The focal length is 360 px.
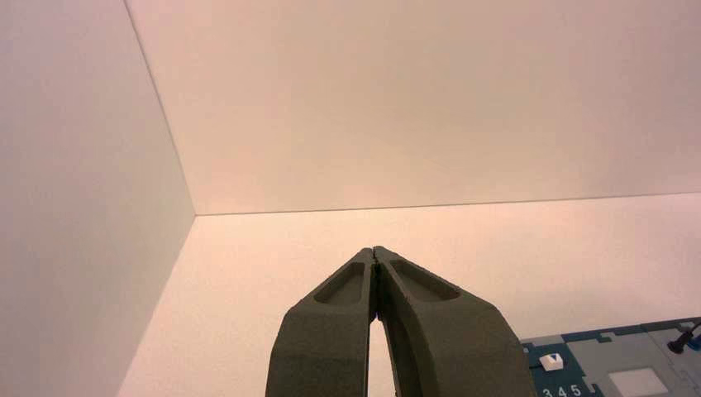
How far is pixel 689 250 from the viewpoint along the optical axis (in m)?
0.603

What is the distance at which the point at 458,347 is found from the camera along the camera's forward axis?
0.071 meters

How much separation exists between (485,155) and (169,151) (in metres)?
0.544

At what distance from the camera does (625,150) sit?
0.651 m

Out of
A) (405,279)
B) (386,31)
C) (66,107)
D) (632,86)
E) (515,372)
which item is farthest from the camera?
(632,86)

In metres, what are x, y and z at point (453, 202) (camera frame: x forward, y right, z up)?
(0.698, 0.203, -0.004)

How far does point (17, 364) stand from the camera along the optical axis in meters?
0.310

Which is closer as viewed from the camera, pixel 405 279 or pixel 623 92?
pixel 405 279

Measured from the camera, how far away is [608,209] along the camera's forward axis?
67.6cm

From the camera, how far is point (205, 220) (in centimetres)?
67.1

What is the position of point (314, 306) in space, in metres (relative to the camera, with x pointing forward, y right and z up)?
(0.086, -0.008, -0.025)

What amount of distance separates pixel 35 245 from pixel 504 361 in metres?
0.415

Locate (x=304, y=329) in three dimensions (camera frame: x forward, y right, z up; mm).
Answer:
(76, -10, -28)

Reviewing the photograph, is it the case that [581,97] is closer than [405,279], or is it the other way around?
[405,279]

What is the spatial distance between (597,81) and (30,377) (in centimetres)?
81.2

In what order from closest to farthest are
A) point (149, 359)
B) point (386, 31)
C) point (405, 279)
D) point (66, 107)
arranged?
point (405, 279), point (66, 107), point (149, 359), point (386, 31)

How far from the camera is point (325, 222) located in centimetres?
65.6

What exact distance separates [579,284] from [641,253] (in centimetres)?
14.9

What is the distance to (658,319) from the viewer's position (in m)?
0.496

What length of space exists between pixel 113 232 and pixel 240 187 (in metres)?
0.241

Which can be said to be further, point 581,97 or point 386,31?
point 581,97

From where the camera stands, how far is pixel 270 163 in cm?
63.0

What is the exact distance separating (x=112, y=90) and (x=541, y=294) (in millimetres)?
653
